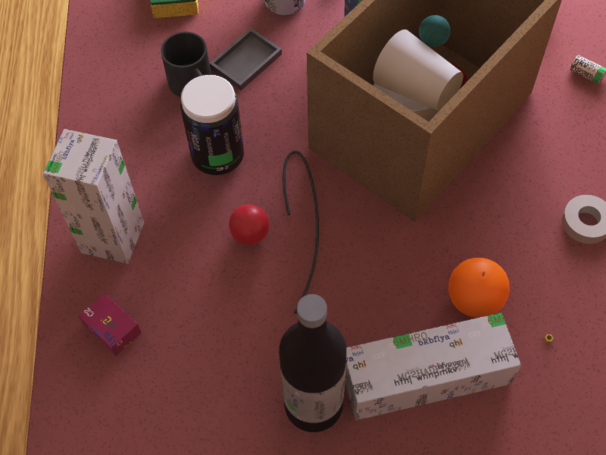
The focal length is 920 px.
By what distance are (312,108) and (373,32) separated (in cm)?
13.8

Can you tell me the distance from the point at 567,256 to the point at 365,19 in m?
0.433

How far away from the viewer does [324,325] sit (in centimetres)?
95.5

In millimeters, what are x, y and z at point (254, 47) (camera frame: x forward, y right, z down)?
(1483, -77, -289)

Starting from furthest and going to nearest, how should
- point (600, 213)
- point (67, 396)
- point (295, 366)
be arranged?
point (600, 213), point (67, 396), point (295, 366)

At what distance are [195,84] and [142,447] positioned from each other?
48.8cm

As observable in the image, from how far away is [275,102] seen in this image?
1432 millimetres

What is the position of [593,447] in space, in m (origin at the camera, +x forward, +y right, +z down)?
(1.162, 0.365, 0.277)

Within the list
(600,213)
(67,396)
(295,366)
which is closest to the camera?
(295,366)

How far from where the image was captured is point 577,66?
143.2 cm

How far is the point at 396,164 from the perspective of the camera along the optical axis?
4.083 ft

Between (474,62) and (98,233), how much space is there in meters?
0.645

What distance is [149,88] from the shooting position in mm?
1450

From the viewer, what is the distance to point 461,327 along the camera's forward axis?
1170 millimetres

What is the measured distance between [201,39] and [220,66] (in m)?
0.076

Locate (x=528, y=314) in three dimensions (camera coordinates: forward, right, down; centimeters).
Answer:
(125.2, 30.5, 11.8)

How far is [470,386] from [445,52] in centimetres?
56.6

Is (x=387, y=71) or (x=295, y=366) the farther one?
(x=387, y=71)

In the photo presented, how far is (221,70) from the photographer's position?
1.447 meters

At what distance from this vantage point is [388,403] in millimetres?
1151

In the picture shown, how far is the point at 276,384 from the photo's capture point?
1209 millimetres

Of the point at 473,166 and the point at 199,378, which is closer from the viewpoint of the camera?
the point at 199,378

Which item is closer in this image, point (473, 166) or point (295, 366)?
point (295, 366)
